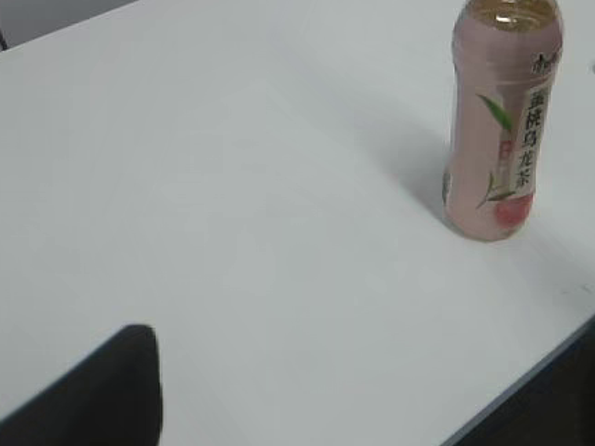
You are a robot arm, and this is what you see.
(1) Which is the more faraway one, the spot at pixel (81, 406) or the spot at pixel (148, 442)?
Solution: spot at pixel (148, 442)
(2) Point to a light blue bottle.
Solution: not in frame
